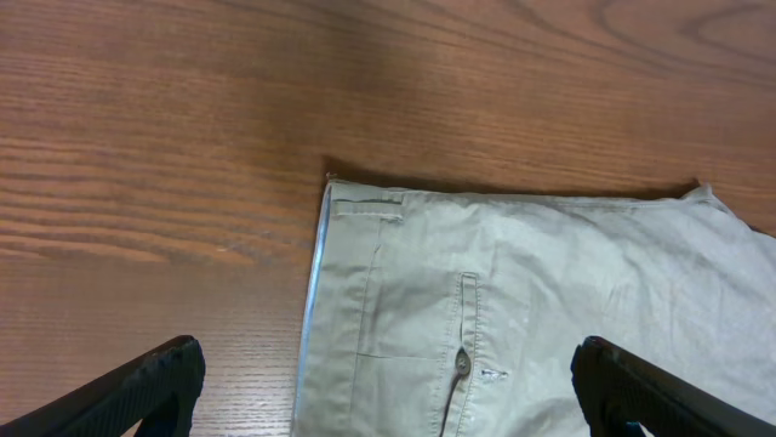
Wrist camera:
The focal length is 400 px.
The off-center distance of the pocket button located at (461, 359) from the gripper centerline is 5.2cm right.
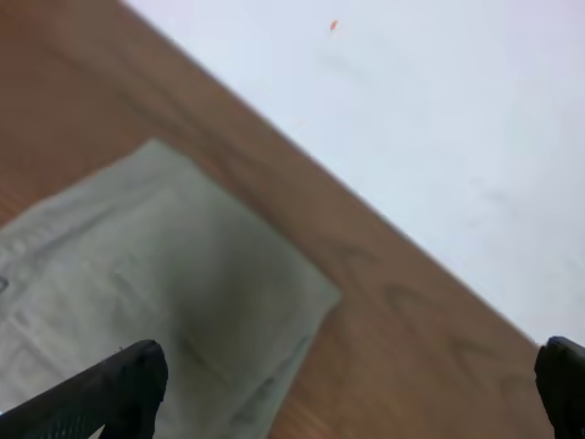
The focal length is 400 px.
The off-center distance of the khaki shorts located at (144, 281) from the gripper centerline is 17.4cm left.
